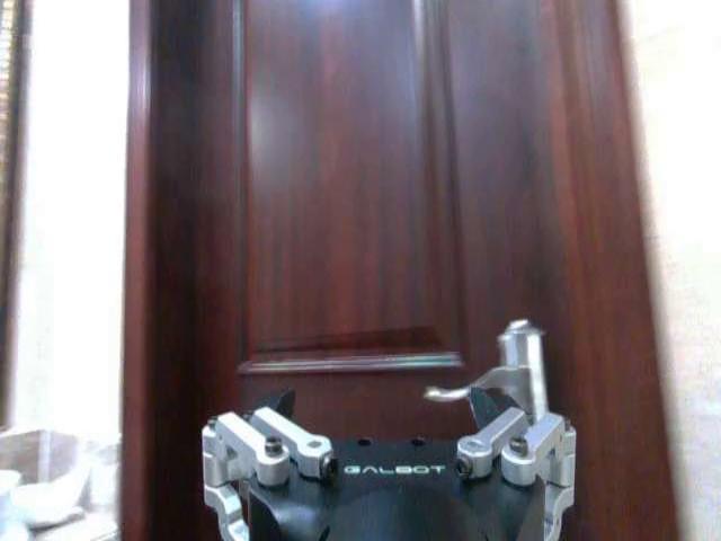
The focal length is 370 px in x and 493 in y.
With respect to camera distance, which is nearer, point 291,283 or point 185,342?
point 291,283

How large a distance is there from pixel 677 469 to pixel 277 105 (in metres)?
0.679

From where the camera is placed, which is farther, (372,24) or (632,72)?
(372,24)

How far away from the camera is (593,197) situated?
318mm

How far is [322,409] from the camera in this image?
1.936 ft

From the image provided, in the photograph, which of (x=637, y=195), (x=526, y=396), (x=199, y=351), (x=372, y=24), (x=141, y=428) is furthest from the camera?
(x=199, y=351)

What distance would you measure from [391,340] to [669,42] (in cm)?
38.3

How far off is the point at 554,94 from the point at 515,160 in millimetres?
120

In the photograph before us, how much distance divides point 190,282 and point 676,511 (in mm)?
787

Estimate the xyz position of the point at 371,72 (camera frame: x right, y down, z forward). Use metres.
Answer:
(0.009, -0.243, 0.588)

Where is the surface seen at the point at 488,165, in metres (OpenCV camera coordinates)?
(0.159, -0.107, 0.478)

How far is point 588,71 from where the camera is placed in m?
0.327

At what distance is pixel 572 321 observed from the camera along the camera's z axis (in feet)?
1.071

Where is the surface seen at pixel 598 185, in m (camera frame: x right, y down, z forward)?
(0.200, -0.058, 0.316)

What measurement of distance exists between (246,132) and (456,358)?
20.99 inches

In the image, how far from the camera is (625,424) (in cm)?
29.3

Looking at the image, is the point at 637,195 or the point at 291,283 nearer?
the point at 637,195

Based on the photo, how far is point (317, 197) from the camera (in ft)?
2.065

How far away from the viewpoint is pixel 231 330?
28.42 inches

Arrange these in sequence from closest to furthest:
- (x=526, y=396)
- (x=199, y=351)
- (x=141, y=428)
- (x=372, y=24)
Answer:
(x=526, y=396) → (x=372, y=24) → (x=141, y=428) → (x=199, y=351)

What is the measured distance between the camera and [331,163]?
618 millimetres

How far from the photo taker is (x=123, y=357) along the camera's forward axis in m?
0.705

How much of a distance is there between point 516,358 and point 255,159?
0.544 m
